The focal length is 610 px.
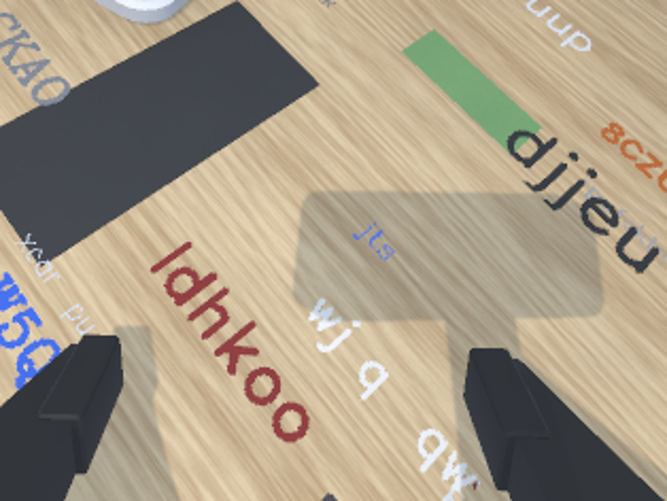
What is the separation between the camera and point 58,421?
0.314ft

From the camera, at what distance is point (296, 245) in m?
0.142

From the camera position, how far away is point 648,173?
0.564 ft

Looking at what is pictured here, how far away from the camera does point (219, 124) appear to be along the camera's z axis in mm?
148

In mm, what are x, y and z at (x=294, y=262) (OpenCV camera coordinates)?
(-9, 2, 140)

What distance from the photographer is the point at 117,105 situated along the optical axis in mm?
143

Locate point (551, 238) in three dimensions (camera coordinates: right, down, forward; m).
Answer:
(0.054, -0.004, 0.158)

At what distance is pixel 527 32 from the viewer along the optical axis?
0.596 feet

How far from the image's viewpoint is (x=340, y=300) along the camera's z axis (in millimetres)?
140

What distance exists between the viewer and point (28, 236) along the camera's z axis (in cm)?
12.8

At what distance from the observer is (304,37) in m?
0.163
